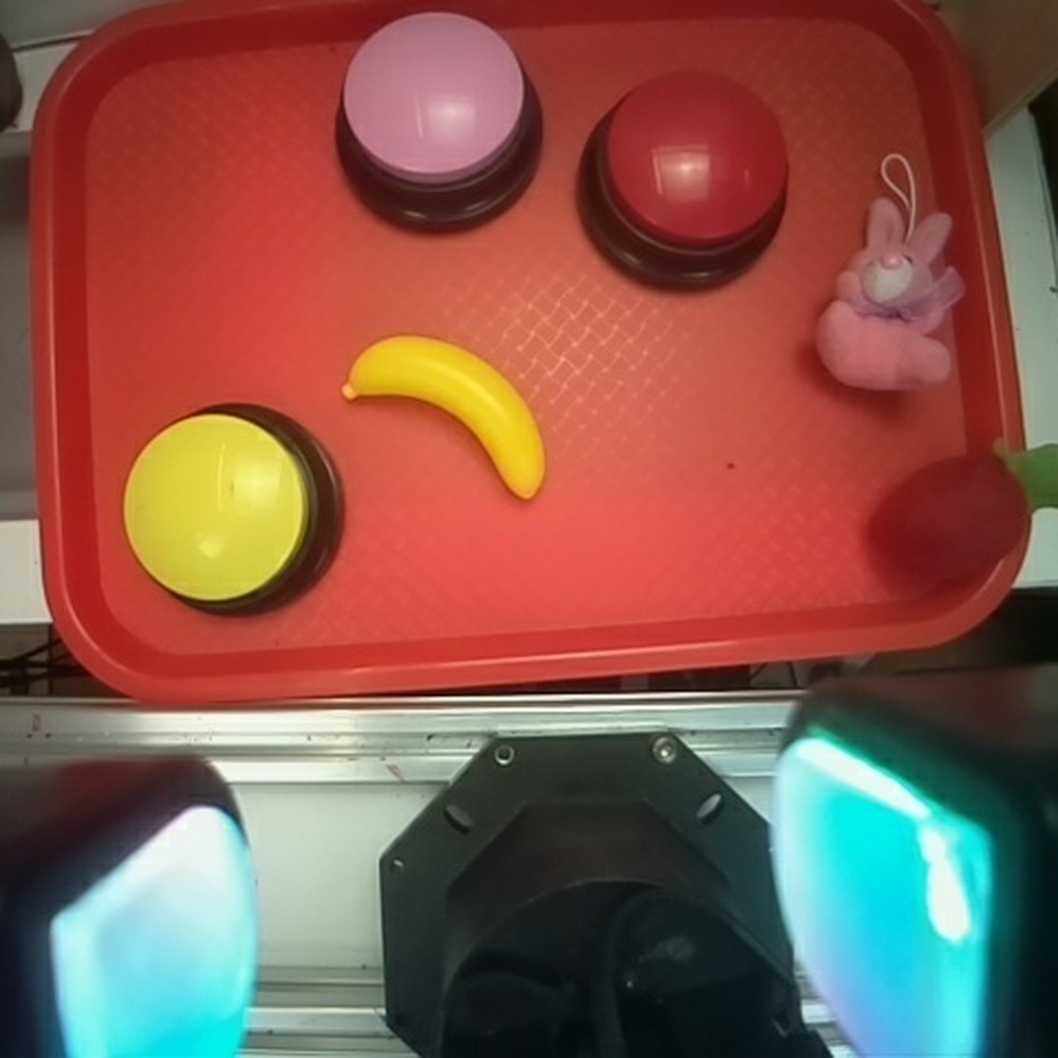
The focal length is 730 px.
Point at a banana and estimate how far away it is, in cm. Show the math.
Position in the image: (452, 406)
Opposite edges: (366, 350), (545, 454)
Span in the image = √((545 − 366)² + (454 − 350)²) = 207 px
Actual span ≈ 8.2 cm
Depth = focal length × actual span ÷ span in the image = 730 × 8.2 ÷ 207 = 28.9 cm
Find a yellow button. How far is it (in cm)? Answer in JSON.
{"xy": [221, 505], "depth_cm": 27.0}
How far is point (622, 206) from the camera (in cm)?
27.8
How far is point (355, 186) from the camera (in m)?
0.297
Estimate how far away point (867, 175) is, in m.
0.309
